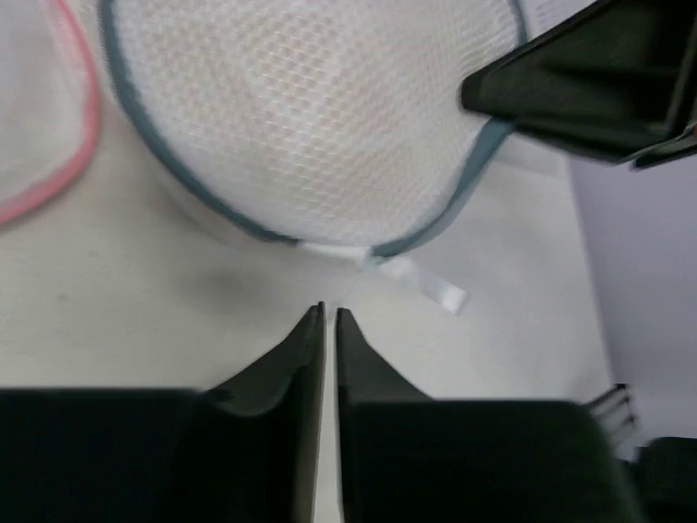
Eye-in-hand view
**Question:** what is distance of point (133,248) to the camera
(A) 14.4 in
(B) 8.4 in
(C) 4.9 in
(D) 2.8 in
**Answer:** B

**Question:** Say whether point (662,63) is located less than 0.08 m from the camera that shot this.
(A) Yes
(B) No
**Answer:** B

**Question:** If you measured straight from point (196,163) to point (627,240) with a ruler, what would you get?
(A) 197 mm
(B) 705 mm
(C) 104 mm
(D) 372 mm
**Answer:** B

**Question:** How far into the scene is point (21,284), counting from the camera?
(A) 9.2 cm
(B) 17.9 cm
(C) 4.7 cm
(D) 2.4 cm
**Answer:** B

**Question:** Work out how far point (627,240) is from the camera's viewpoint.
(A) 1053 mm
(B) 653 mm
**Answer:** B

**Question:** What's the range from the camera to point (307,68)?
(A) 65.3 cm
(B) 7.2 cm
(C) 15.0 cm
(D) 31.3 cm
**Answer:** C

